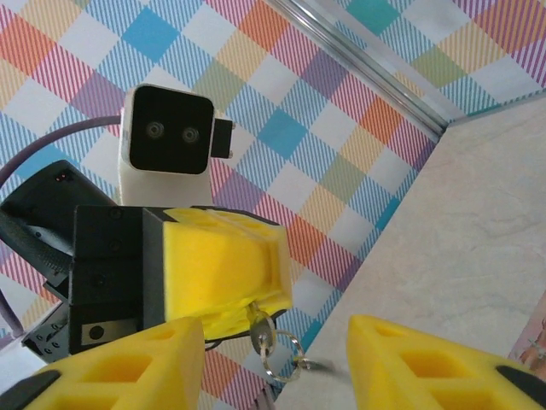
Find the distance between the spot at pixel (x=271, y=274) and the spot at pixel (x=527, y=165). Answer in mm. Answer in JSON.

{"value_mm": 534}

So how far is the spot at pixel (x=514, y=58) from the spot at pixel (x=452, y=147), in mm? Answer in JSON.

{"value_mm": 183}

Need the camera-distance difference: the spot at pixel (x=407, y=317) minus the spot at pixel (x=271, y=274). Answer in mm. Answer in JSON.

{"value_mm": 398}

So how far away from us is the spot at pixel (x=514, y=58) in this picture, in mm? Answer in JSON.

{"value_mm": 554}

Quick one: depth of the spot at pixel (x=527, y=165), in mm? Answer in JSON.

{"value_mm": 479}

